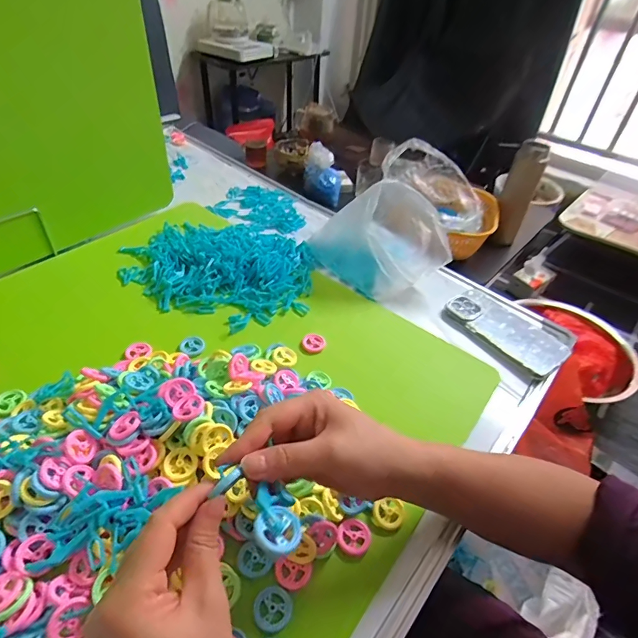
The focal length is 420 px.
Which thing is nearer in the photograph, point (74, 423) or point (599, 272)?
point (74, 423)

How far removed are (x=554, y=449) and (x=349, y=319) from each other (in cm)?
53.1

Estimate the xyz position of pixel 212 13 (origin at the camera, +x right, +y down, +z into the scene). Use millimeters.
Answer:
(-359, -1029, 1398)

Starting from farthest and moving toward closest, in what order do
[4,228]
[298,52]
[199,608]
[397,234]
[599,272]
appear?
[298,52] → [599,272] → [397,234] → [4,228] → [199,608]

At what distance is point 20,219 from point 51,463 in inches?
13.64

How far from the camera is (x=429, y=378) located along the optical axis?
2.171ft

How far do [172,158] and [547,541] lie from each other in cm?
89.8

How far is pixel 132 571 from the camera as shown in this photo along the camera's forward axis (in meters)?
0.22

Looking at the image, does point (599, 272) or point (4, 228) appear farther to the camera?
point (599, 272)

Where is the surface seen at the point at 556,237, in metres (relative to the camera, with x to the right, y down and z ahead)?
(0.795, -0.274, 1.391)

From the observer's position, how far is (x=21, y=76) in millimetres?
601

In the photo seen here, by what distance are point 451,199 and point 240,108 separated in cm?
99.8

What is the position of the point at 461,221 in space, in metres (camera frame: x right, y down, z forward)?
(0.265, -0.181, 0.771)

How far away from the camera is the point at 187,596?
229mm

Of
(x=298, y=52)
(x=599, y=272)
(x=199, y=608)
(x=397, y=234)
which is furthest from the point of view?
(x=298, y=52)

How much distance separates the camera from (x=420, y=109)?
1.88 meters

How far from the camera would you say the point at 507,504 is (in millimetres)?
360

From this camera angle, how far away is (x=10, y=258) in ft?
1.78

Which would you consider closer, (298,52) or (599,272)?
(599,272)

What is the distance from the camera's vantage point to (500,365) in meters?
0.54

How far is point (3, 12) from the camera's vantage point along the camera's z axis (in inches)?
22.14

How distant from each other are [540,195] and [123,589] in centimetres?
164.7

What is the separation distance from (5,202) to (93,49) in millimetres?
272
